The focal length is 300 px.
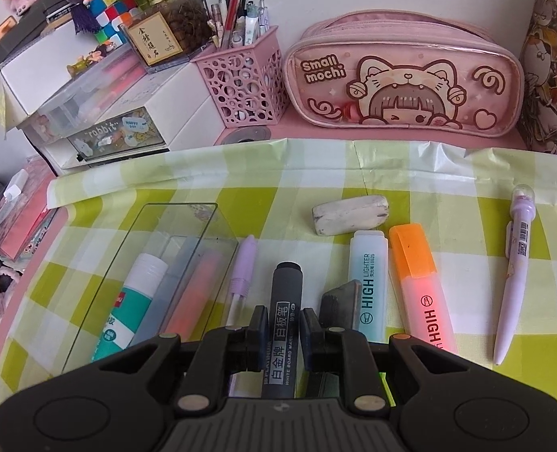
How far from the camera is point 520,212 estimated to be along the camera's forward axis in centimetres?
15.8

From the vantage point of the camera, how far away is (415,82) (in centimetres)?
21.1

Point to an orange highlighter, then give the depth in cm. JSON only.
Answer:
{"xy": [419, 282], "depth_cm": 15.4}

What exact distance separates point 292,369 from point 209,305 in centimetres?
9.0

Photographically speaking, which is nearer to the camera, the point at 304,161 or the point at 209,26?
the point at 304,161

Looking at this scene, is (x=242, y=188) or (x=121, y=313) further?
(x=242, y=188)

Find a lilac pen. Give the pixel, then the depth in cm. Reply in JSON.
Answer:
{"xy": [514, 279], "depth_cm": 13.6}

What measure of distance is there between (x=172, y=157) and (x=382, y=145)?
186 millimetres

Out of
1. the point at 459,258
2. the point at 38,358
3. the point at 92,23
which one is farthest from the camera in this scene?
the point at 92,23

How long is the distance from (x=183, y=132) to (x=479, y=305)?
0.938 ft

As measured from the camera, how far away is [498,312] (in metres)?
0.138

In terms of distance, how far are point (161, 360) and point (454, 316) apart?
15.6 centimetres

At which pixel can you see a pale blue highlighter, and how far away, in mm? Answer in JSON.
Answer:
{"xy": [367, 282], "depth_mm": 163}

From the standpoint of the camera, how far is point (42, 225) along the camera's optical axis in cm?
48.1

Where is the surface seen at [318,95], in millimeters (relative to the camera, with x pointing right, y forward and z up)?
(36, 253, 120)

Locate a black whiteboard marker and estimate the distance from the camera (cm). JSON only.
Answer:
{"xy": [286, 287], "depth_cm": 15.8}

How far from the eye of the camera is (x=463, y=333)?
13.9 cm

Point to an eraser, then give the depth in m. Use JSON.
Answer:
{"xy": [349, 214], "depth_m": 0.190}

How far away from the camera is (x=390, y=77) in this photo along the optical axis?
0.706 ft

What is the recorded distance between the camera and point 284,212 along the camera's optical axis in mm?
233

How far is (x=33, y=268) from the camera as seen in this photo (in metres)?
0.295

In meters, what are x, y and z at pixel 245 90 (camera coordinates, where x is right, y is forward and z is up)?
(-0.034, 0.292, 0.143)

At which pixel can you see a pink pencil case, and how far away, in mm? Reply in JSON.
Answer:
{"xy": [404, 73], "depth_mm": 208}
